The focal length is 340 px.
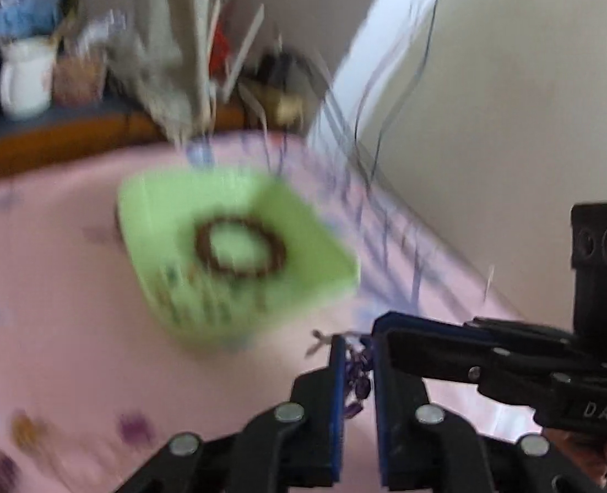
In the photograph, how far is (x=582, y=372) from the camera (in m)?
0.091

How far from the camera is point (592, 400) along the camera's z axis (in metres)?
0.075

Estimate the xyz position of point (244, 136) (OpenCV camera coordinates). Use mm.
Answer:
(-96, -174, 514)

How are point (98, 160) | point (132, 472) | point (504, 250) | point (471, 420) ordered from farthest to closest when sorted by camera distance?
point (504, 250), point (98, 160), point (471, 420), point (132, 472)

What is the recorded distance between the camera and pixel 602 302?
4.86 inches

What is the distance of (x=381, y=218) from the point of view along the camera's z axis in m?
0.475

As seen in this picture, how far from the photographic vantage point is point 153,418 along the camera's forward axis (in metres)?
0.178

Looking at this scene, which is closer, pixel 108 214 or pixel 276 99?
pixel 108 214

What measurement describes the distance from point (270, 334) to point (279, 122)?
1.319 ft

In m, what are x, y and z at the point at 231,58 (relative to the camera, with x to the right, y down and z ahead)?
(-0.137, -0.325, 0.518)

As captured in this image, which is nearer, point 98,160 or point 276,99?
point 98,160

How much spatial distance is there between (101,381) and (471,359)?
0.709 feet

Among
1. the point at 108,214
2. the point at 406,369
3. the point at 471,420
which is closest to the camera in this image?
the point at 406,369

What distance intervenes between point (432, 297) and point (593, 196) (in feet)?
1.036

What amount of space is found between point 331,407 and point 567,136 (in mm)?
540

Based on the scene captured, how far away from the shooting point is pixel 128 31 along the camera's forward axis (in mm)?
348

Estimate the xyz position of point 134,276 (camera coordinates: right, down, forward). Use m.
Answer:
(-0.142, 0.022, 0.258)

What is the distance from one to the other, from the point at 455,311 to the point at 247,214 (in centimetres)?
26.2

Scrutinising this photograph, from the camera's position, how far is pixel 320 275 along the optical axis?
30.5cm

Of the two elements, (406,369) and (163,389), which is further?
(163,389)

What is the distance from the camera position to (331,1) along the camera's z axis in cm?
48.1

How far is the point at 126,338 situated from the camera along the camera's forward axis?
21.4 centimetres

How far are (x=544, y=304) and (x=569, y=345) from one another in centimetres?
41.0
